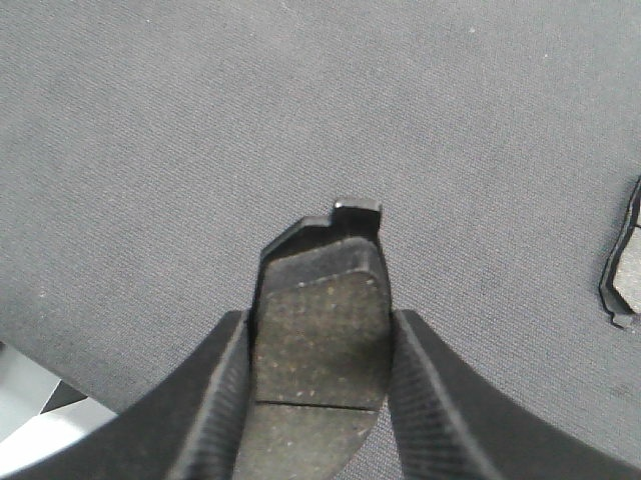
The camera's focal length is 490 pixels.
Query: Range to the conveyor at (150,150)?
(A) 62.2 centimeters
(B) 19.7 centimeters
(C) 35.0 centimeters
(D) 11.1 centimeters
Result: C
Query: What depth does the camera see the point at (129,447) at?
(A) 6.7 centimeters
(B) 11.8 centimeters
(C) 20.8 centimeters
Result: A
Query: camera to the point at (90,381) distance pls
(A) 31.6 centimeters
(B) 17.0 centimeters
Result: A
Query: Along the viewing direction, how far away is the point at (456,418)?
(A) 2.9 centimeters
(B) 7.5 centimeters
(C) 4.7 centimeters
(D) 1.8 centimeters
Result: B
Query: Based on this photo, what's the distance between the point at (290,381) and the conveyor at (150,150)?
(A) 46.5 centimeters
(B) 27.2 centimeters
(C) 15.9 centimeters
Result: B
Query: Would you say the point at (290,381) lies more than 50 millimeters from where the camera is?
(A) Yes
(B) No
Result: A
